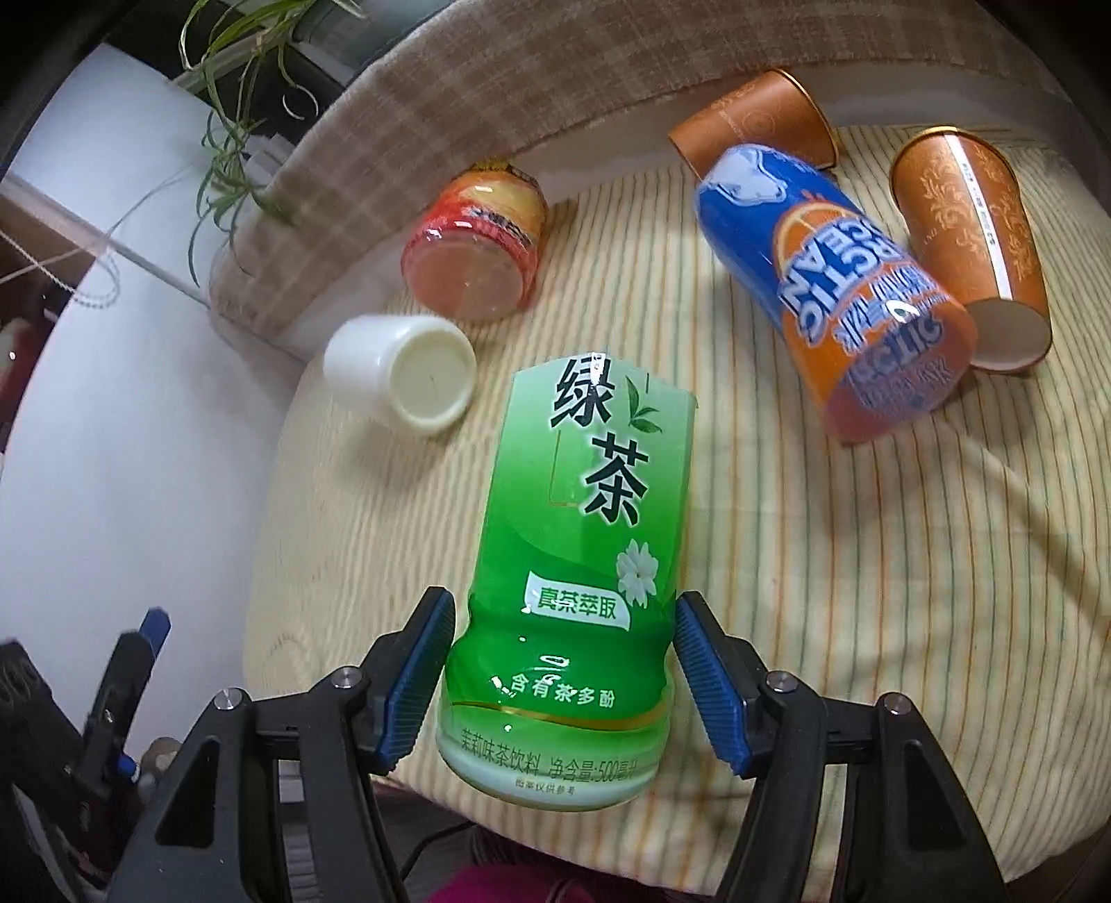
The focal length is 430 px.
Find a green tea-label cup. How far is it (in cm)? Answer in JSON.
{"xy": [576, 555], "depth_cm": 9.8}
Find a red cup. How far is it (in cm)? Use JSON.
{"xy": [480, 243], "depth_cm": 21.2}
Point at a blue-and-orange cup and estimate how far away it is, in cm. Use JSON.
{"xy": [840, 292], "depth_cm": 9.2}
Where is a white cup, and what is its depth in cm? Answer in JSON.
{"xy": [403, 372], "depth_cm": 21.3}
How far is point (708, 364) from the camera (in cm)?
17.8
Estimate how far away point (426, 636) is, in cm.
9.6
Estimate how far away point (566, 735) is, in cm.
8.2
